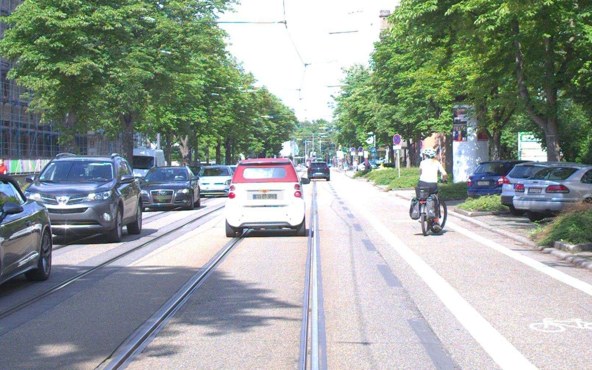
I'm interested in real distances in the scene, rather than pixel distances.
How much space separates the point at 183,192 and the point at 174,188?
0.99 ft

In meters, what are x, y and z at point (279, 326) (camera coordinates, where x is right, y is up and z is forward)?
(-0.15, -1.28, 11.50)

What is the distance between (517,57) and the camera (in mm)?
42236

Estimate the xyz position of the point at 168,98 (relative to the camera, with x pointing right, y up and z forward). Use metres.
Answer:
(-6.84, 4.61, 67.84)

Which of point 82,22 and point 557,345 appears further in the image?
point 82,22

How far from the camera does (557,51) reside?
3751 centimetres

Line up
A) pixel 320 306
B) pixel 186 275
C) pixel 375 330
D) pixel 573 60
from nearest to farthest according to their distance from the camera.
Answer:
pixel 375 330, pixel 320 306, pixel 186 275, pixel 573 60

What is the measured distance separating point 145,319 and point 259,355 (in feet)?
8.38

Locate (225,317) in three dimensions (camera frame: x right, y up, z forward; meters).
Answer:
(-0.68, -1.27, 12.20)

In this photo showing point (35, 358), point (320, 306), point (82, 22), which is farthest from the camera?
point (82, 22)

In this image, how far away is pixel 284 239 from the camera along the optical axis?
23.6m

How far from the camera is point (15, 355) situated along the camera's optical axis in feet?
32.4

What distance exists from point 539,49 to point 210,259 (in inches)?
1004

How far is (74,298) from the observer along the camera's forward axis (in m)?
14.0

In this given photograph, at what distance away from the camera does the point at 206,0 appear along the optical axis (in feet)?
198

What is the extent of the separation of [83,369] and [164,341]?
1532 mm

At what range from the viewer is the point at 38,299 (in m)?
14.0

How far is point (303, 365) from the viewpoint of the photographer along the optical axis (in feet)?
31.1

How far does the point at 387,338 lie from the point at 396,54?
6142cm

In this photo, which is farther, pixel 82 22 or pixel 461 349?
pixel 82 22

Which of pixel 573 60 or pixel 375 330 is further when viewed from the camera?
pixel 573 60

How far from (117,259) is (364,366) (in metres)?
10.6

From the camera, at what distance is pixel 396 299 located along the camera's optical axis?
13.7 metres
